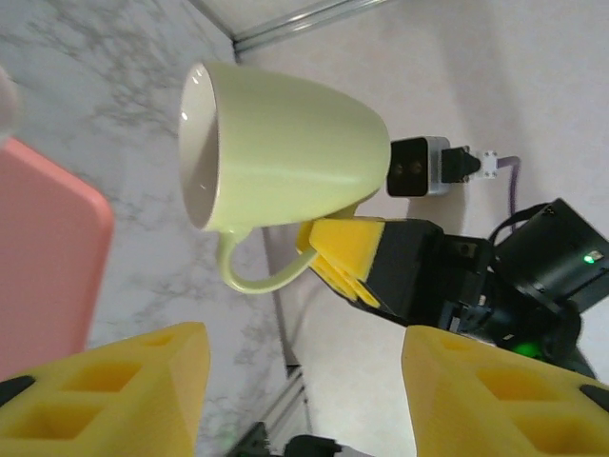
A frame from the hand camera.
Which half of the photo, left or right, would you crop off to get rid of the part of the pink tray at pixel (55, 219)?

left

If a hook dragged the pink tray at pixel (55, 219) horizontally until it lined up with the picture's centre, would it move right or left?

right

